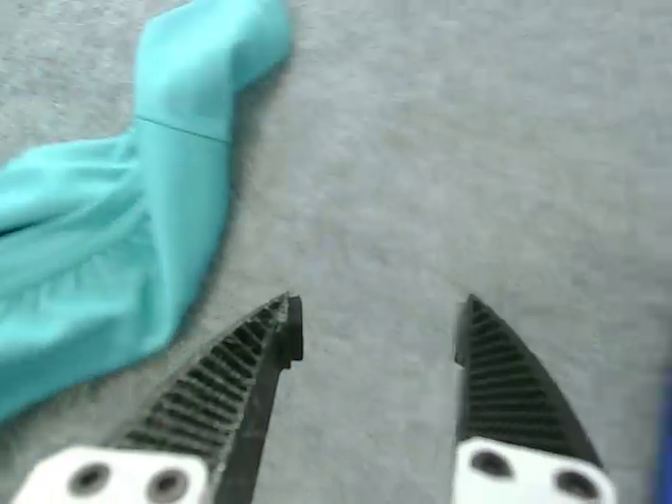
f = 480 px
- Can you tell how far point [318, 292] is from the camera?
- The depth is 234mm.
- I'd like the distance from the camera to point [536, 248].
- About 231mm from the camera.
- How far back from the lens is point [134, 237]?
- That's 234mm.
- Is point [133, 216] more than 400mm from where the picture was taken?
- No.
